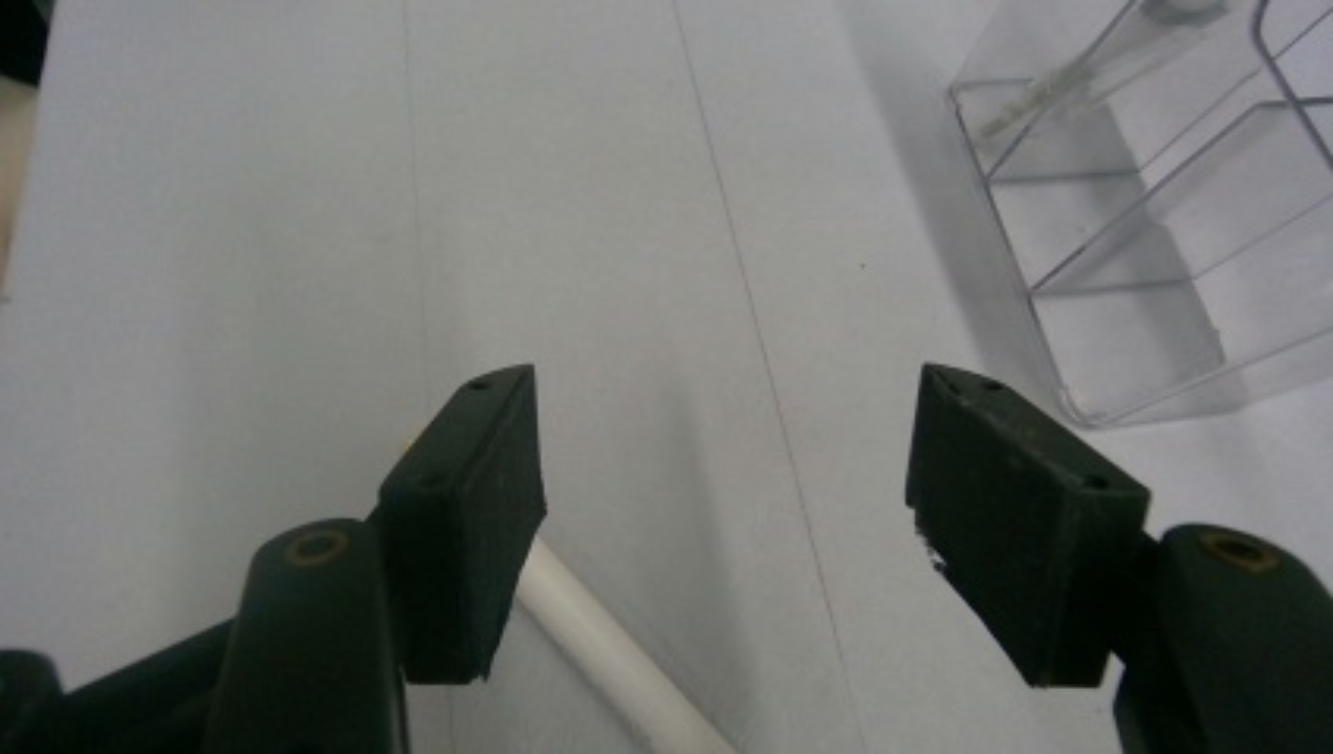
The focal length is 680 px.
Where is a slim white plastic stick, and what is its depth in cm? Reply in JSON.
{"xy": [630, 683], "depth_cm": 14.9}
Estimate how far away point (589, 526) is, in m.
0.171
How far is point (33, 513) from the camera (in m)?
0.160
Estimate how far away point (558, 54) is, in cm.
22.5
